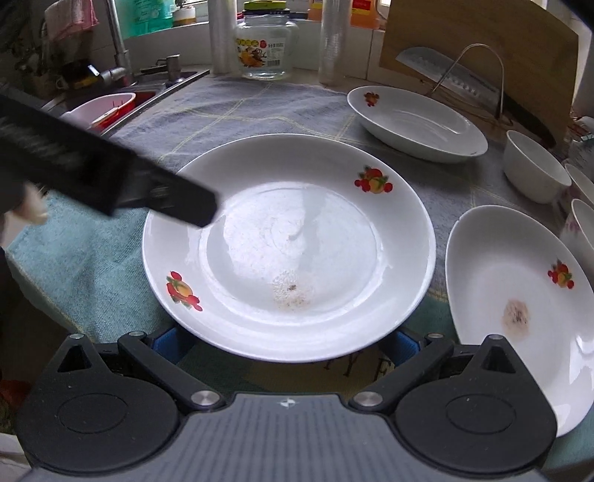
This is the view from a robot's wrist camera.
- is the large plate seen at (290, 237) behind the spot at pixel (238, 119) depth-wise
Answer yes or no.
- No.
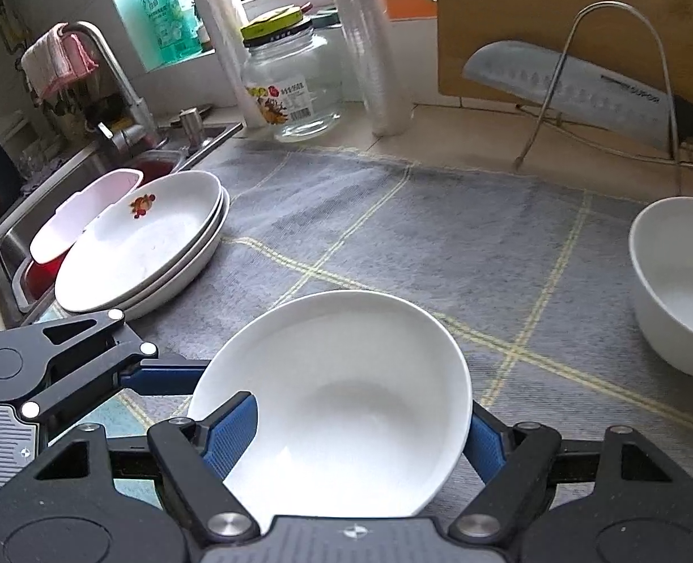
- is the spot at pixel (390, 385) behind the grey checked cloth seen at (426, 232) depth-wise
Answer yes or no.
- No.
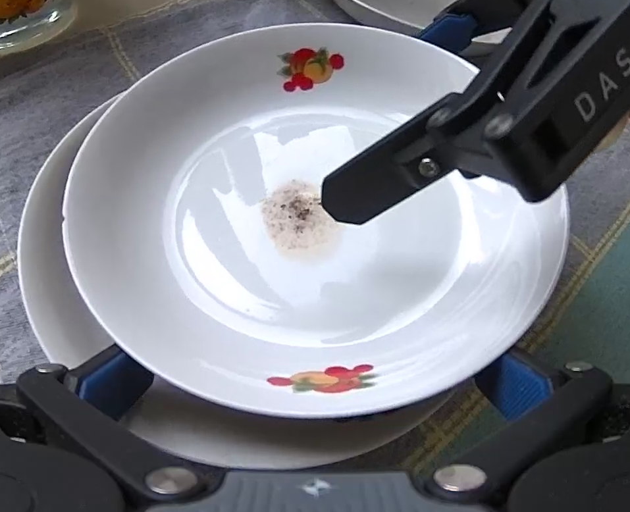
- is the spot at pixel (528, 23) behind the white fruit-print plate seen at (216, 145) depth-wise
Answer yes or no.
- No.
